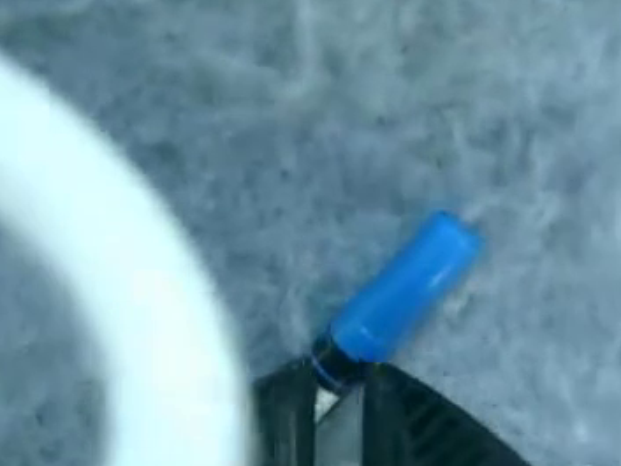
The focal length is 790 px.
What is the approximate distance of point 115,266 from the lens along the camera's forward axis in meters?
0.125

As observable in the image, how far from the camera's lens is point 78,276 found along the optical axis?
5.10 inches

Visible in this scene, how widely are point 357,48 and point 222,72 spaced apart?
21 millimetres

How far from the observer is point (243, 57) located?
0.118 m

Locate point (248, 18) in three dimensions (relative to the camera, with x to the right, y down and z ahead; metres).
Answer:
(-0.009, -0.031, 0.117)

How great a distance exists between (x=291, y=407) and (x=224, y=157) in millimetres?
39

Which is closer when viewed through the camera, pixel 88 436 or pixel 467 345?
pixel 467 345

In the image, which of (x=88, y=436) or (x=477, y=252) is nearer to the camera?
(x=477, y=252)

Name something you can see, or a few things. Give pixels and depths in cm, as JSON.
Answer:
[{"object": "blue-capped pen", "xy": [401, 283], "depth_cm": 11.8}]

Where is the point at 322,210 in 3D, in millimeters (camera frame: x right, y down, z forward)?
(2, -3, 121)

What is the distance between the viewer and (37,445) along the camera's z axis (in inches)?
5.68

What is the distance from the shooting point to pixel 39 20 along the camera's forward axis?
0.409 ft

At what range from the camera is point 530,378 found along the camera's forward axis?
4.69 inches

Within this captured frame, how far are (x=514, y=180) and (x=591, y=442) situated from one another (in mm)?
43

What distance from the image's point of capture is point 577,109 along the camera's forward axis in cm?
10.8

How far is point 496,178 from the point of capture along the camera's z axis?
0.113 m

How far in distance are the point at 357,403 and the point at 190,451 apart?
0.100 feet
